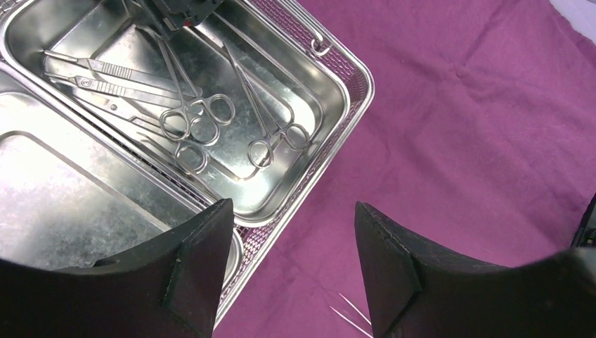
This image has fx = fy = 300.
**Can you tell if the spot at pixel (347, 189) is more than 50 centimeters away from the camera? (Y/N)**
N

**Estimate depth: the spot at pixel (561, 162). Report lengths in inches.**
17.2 inches.

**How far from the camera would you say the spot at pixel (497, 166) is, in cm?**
Around 39.8 centimeters.

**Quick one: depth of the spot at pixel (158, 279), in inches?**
That's 2.7 inches.

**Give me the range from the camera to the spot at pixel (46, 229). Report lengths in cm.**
Approximately 23.4 centimeters.

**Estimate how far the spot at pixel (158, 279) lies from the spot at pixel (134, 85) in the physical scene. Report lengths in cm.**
roughly 24.7 centimeters

